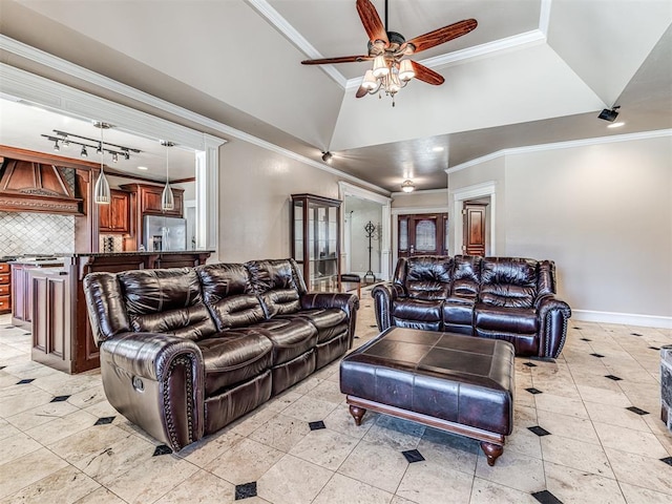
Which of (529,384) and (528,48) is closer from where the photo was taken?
(529,384)

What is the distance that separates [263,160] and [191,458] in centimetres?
402

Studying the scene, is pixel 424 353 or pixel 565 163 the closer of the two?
pixel 424 353

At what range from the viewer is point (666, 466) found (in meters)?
1.82

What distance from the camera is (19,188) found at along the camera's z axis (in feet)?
17.8

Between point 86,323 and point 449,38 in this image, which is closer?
point 449,38

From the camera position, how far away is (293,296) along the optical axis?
3.64m

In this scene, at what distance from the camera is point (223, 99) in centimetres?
353

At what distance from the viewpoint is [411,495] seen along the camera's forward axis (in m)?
1.62

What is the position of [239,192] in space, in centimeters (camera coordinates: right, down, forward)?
(-131, -81, 464)

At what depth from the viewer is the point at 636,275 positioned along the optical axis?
191 inches

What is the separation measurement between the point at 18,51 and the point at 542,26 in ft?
15.0

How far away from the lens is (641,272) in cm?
482

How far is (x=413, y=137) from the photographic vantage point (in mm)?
4766

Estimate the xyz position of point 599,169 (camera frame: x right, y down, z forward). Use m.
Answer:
(3.85, -1.20, 4.98)

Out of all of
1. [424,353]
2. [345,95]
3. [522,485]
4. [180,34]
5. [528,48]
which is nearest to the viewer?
[522,485]

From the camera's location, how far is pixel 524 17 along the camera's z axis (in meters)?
3.29

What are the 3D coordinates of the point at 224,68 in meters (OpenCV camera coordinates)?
(-1.09, -1.78, 3.31)

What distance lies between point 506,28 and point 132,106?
12.7 feet

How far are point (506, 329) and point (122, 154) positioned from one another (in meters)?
6.02

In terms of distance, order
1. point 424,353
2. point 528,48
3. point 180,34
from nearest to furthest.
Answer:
1. point 424,353
2. point 180,34
3. point 528,48

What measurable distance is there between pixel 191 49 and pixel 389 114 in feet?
8.80

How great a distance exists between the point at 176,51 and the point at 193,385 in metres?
2.72
